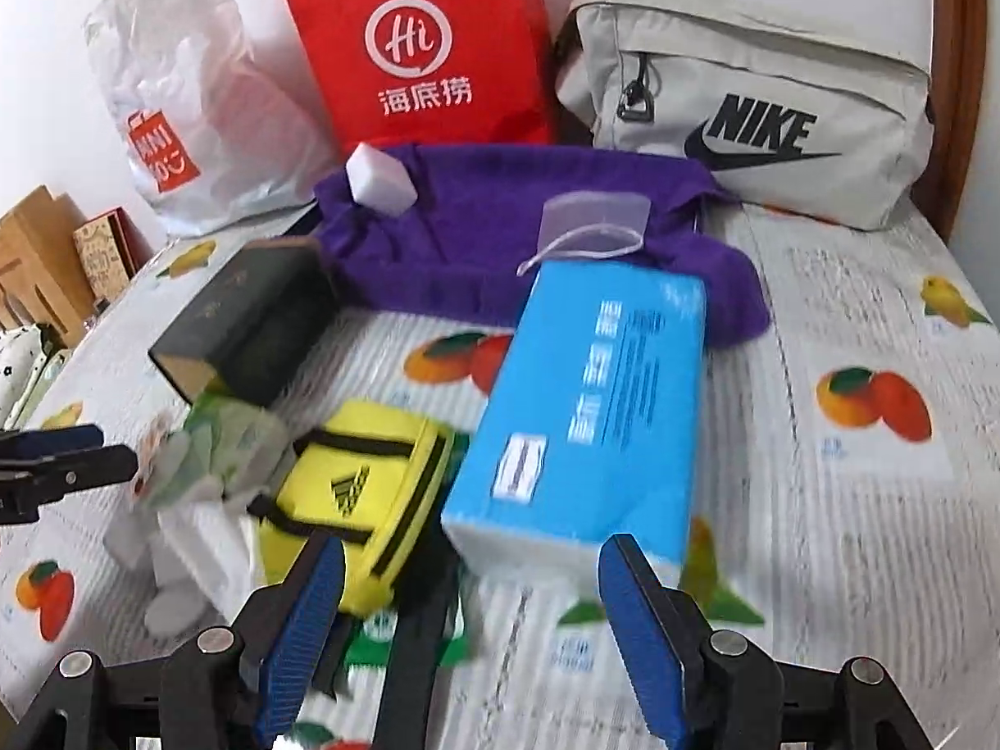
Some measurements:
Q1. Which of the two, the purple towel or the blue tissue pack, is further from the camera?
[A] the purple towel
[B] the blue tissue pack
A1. A

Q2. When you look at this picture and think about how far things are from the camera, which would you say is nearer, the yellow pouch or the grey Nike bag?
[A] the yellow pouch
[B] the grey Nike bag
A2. A

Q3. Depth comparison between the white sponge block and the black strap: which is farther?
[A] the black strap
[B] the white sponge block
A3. B

